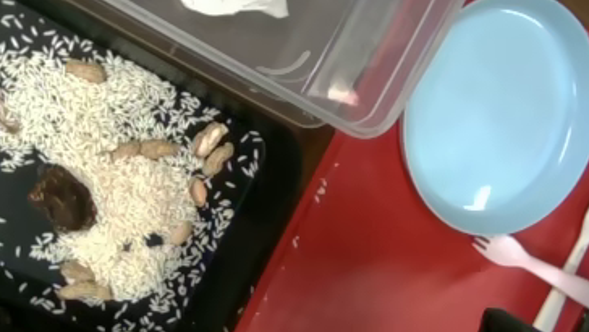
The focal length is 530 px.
What's the depth to the plate @ x=500, y=114?
427 millimetres
I'd like to know which is nearer the camera: the point at x=376, y=277 or the point at x=138, y=135.
the point at x=138, y=135
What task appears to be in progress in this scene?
Sorting or picking up food items
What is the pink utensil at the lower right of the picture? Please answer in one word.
Fork
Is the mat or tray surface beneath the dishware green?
No, the surface beneath the dishware is red.
